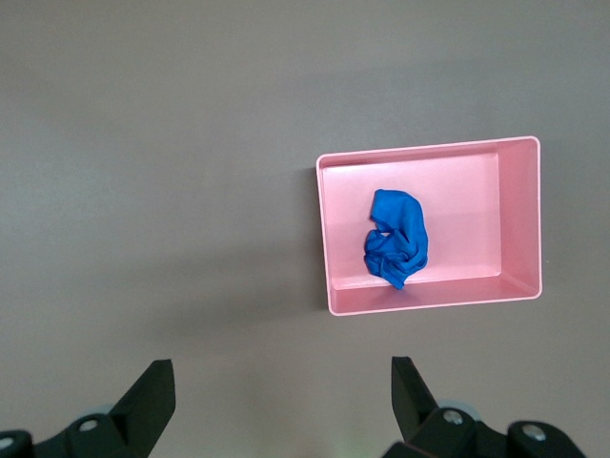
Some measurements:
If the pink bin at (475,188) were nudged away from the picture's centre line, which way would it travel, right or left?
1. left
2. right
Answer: 2
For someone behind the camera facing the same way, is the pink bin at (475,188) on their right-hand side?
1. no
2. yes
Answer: 2
